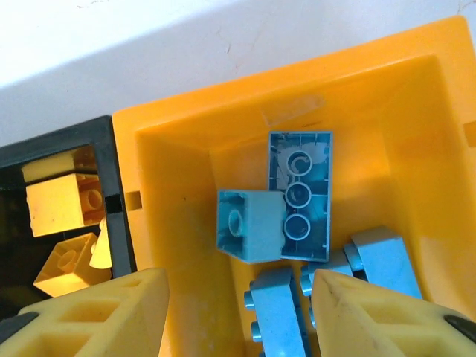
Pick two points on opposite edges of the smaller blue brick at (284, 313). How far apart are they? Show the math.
Actual span ≈ 2.2 cm
Edge pixels: (257, 320), (301, 310)
Apparent span = √((301 − 257)² + (320 − 310)²) = 45 px
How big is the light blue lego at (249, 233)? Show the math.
Actual span ≈ 3.2 cm
Edge pixels: (249, 262), (251, 191)
Apparent span = √((251 − 249)² + (262 − 191)²) = 71 px
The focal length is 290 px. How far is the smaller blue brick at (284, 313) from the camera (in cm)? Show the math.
Depth = focal length × actual span / apparent span = 290 × 2.2 / 45 = 14.2 cm
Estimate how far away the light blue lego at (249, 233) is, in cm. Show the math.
Depth = focal length × actual span / apparent span = 290 × 3.2 / 71 = 13.1 cm
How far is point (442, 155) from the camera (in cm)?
9.7
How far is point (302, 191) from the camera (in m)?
0.148
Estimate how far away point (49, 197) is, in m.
0.173
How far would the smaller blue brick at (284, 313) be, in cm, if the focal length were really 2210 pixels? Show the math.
Depth = focal length × actual span / apparent span = 2210 × 2.2 / 45 = 108.0 cm
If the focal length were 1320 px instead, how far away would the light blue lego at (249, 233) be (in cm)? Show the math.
Depth = focal length × actual span / apparent span = 1320 × 3.2 / 71 = 59.5 cm
